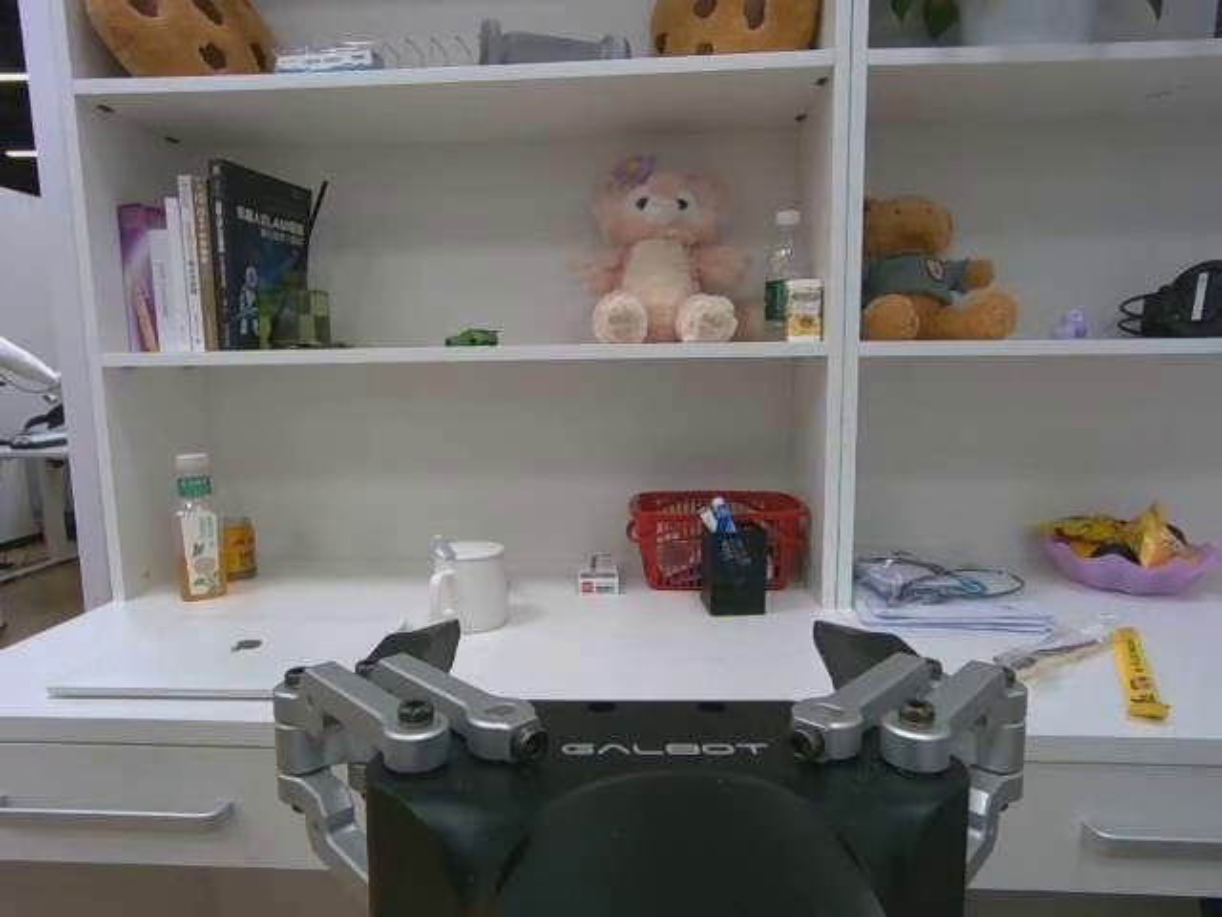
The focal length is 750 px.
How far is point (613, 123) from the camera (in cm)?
108.3
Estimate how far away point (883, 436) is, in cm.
118.3
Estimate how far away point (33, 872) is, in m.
0.79
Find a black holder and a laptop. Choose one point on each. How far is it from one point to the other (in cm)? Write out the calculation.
Black holder: at (736, 564), depth ~ 95.2 cm
Laptop: at (184, 658), depth ~ 81.1 cm
Difference across the image ~ 63.1 cm
Depth difference = 95.2 - 81.1 = 14.1 cm
Straight-line distance = sqrt(difference across the image**2 + depth difference**2) = sqrt(63.1**2 + 14.1**2) = 64.7 cm
